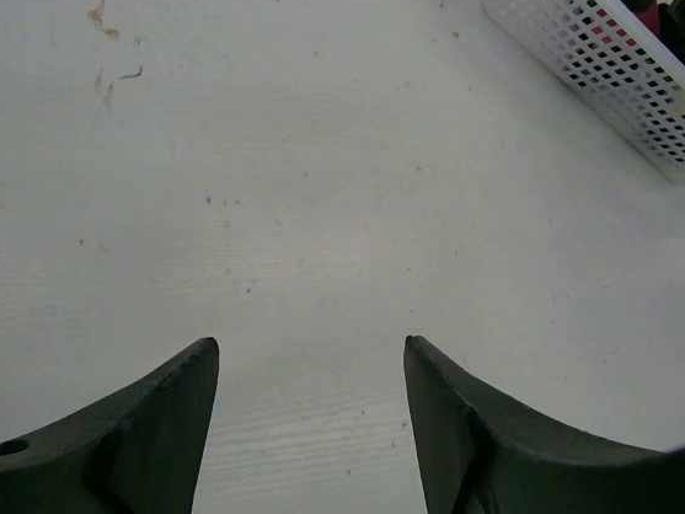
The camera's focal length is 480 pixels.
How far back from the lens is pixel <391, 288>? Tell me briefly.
14 inches.
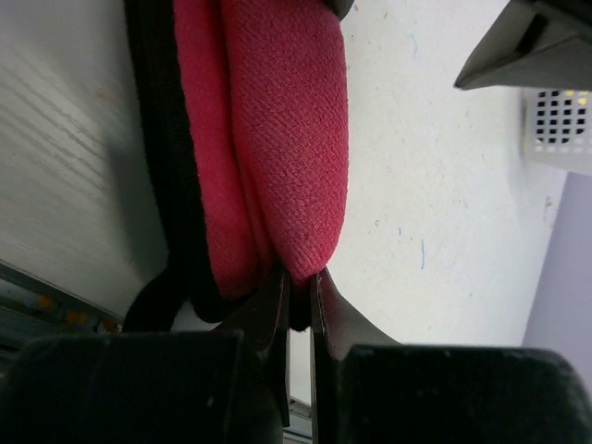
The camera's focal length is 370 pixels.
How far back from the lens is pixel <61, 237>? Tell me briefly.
4 inches.
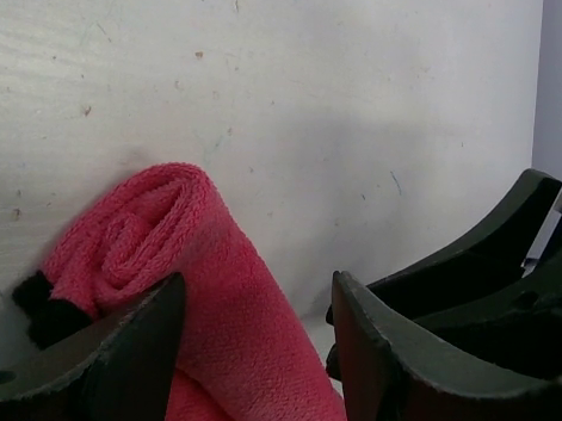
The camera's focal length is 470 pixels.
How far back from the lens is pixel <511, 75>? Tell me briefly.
20 inches.
